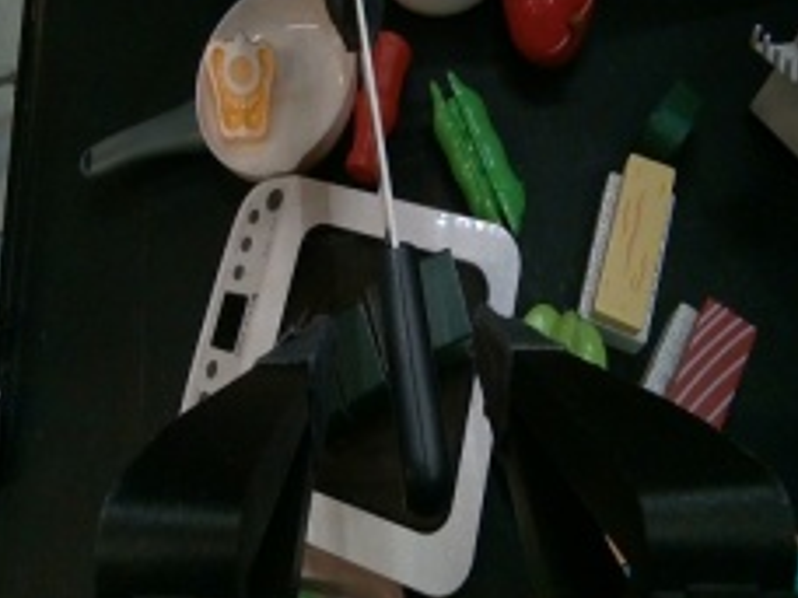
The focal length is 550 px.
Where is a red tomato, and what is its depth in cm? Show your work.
Pixel: (540, 1)
Edge pixels: (505, 10), (593, 10)
Size in the image = 593 - 505 = 88 px
Physical size ~ 5.4 cm
Depth = focal length * physical size / size in the image = 550 * 5.4 / 88 = 33.8 cm
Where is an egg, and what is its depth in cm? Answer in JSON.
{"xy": [271, 78], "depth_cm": 39.3}
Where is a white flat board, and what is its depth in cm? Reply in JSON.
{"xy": [348, 473], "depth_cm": 29.2}
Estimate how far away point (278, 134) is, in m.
0.382
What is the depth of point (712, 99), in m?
0.346
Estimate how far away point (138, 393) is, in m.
0.366
